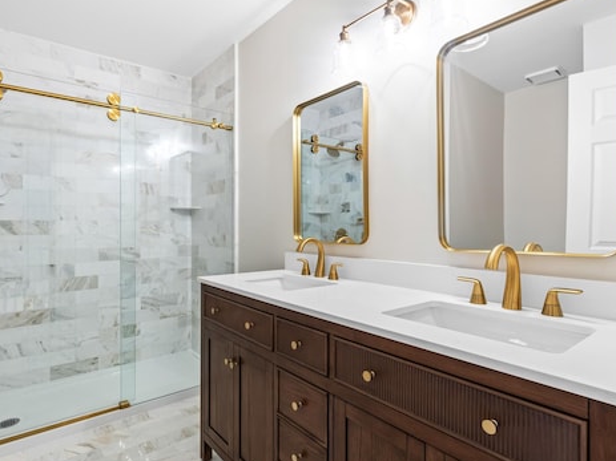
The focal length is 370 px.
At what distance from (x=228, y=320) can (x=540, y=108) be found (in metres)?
1.39

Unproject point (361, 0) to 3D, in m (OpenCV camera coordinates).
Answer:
(0.24, -1.07, 1.77)

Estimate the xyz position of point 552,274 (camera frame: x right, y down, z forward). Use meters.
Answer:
(0.75, 0.14, 1.19)

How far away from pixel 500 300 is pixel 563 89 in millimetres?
685

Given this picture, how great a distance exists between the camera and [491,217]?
1.34 m

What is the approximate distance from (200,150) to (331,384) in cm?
201

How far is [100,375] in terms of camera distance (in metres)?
2.61

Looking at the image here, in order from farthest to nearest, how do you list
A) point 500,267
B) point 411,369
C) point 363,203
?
point 363,203 → point 500,267 → point 411,369

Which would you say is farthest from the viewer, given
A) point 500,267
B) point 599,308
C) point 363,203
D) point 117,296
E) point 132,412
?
point 117,296

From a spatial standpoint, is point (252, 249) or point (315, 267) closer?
point (315, 267)

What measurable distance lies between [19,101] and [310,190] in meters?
1.93

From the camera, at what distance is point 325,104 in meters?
1.97

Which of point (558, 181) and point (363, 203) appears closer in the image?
point (558, 181)

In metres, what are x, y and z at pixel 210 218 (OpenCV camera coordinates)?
(-0.74, -0.09, 2.78)

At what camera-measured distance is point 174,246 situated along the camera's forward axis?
2.83 meters

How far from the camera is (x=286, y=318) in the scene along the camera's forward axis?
1277 mm

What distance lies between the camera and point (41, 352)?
8.03 ft

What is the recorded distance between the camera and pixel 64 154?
8.28 ft

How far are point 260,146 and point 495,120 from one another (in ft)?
4.95

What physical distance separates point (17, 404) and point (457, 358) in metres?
2.62

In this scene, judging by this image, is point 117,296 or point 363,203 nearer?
point 363,203

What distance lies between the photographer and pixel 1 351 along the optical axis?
2.32 m

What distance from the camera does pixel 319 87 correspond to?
2.00m
